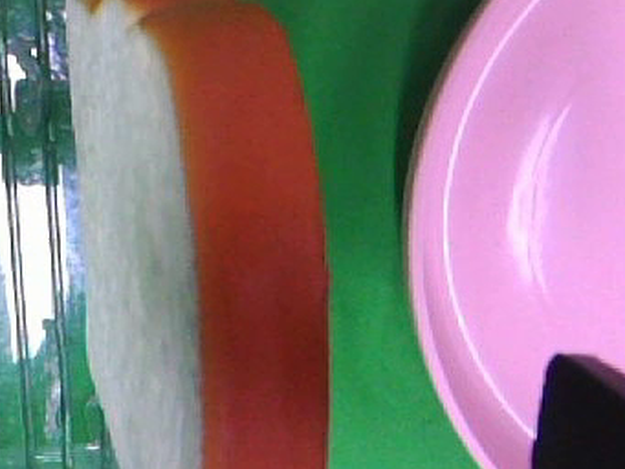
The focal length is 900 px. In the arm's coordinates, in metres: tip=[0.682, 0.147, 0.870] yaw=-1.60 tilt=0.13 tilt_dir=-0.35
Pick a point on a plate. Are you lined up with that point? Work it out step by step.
Plate: at (591, 209)
Spot straight below the gripper: (185, 418)
Gap right in the picture: about 0.123 m
Gap up in the picture: about -0.004 m
Picture right, in the arm's axes = (cos(yaw), sin(yaw)) = (cos(-1.60), sin(-1.60)) = (-0.029, -1.000)
Picture up, in the arm's axes = (-sin(yaw), cos(yaw)) = (1.000, -0.029)
Move = gap right * picture right + gap up * picture up = 0.123 * (-0.029, -1.000) + (-0.004) * (1.000, -0.029) = (-0.008, -0.123) m
Target = tip + move = (0.682, 0.147) + (-0.008, -0.123) = (0.674, 0.024) m
Distance to move = sqrt((-0.008)^2 + (-0.123)^2) = 0.123 m
Lined up (within 0.02 m)? 0.123 >= 0.02, so no
